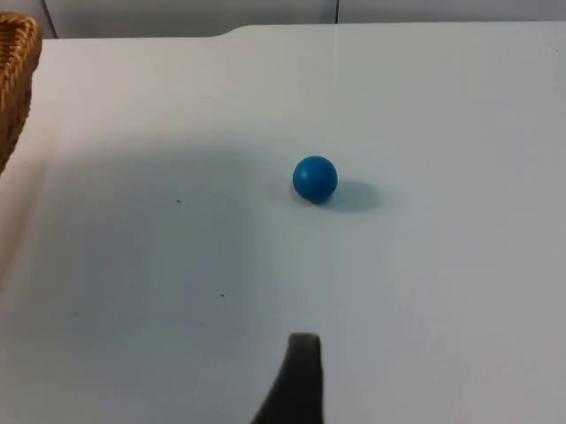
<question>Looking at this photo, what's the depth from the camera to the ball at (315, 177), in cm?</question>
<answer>49.6 centimeters.</answer>
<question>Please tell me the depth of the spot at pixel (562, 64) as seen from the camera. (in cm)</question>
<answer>67.5 centimeters.</answer>
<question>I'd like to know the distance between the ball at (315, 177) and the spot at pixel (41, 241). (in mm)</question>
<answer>257 millimeters.</answer>
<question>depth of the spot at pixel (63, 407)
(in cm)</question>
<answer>39.6 centimeters.</answer>
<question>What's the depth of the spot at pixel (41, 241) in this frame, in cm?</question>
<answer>49.7 centimeters.</answer>
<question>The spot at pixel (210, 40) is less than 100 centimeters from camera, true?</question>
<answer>Yes.</answer>
